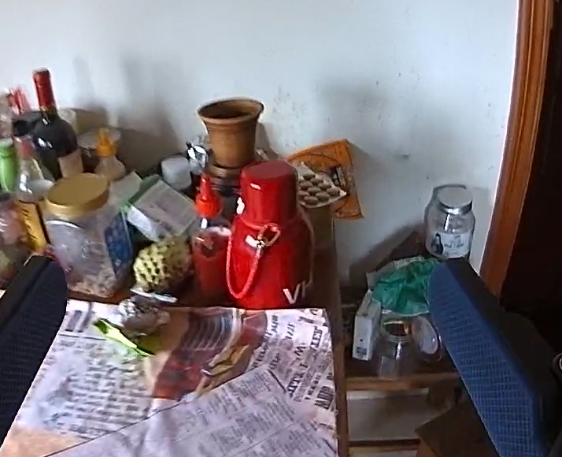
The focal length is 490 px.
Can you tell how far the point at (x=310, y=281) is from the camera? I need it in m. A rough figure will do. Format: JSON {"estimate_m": 0.60}
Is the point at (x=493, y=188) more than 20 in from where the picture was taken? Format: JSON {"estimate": true}
